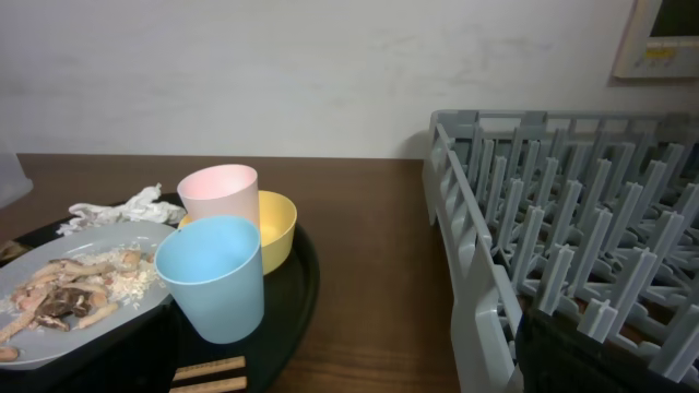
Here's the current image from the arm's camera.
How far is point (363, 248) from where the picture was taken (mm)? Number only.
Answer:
405
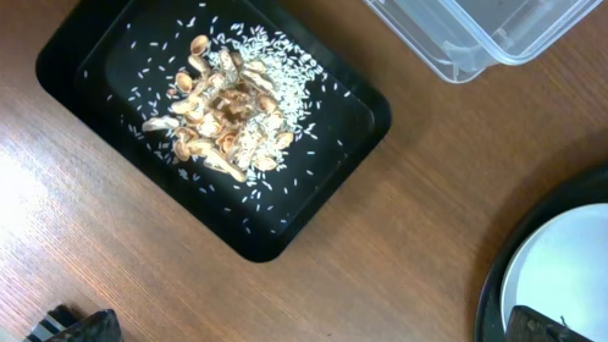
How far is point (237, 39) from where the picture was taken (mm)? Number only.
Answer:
377
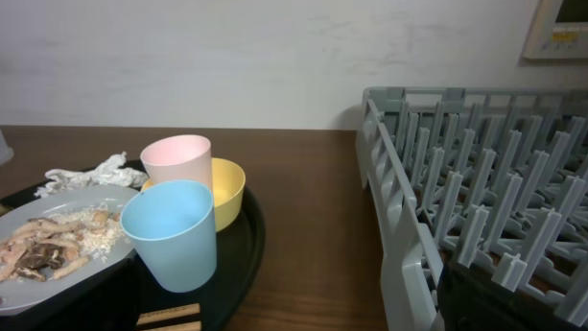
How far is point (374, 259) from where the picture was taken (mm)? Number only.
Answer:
328
